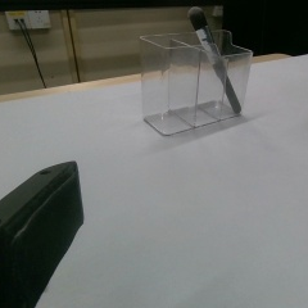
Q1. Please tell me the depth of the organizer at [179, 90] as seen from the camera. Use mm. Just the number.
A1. 302

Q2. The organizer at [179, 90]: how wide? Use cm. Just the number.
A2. 13

